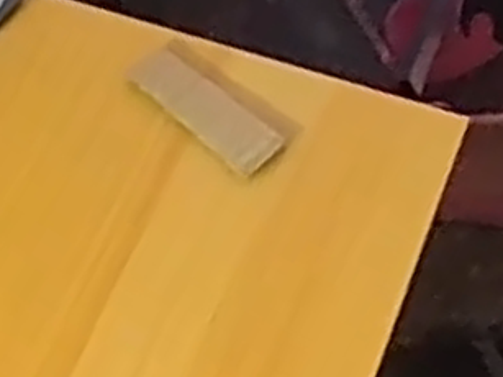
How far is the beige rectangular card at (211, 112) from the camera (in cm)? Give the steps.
Edge pixels: (147, 56), (273, 160)
True span ≈ 7.9 cm
Span in the image = sqrt((273 - 147)^2 + (160 - 56)^2) = 163 px
Focal length ≈ 1150 px
Depth = focal length * true span / span in the image = 1150 * 7.9 / 163 = 55.7 cm
